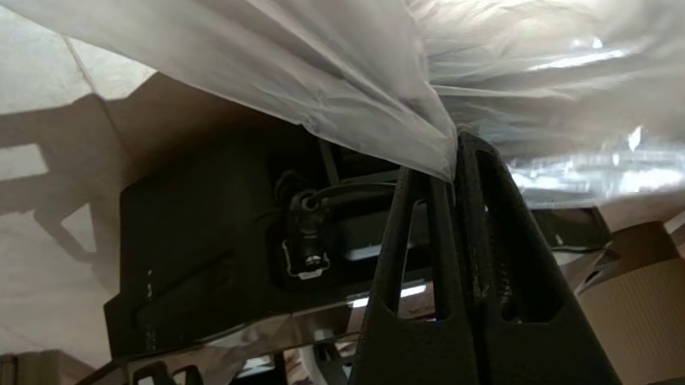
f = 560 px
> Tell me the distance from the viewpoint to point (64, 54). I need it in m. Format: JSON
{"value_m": 0.480}
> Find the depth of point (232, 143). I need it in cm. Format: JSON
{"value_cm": 54.7}
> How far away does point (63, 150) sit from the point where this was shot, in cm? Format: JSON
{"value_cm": 58.8}
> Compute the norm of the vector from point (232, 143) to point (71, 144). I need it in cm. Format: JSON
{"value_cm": 16.7}
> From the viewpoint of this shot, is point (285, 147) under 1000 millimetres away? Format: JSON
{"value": true}
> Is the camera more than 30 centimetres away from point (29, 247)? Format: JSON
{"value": true}
